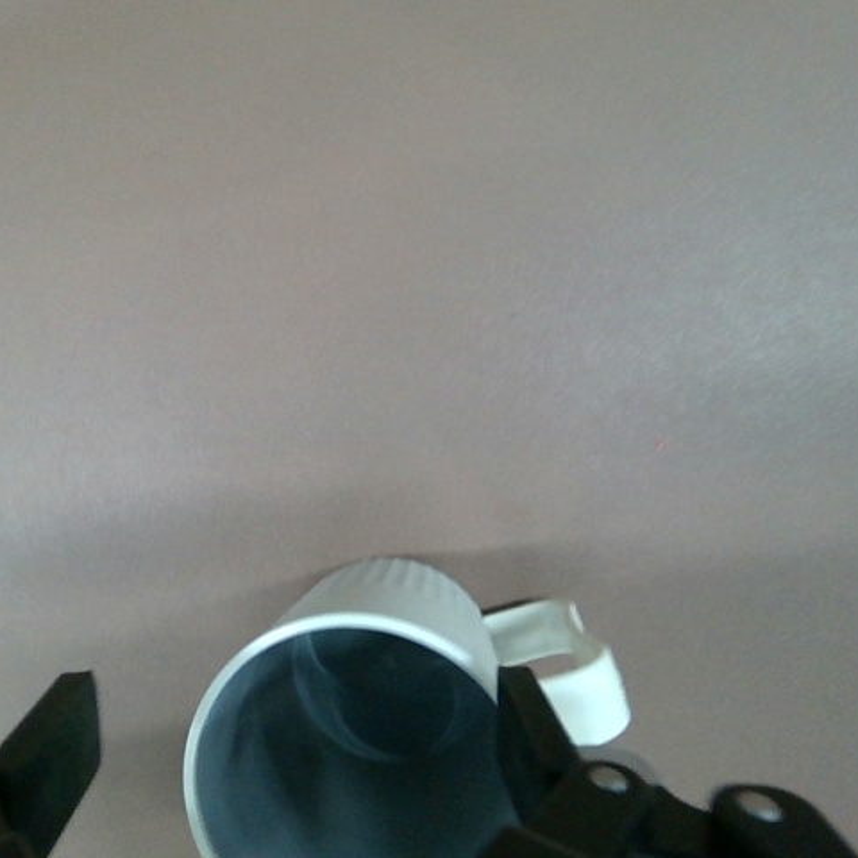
Where do I need to move, side to side and up and down, to be pointing at the cup seen at column 356, row 715? 0.6 in to the right, 1.7 in down
What's the distance from my viewpoint to the cup seen at column 356, row 715? 9.2 in
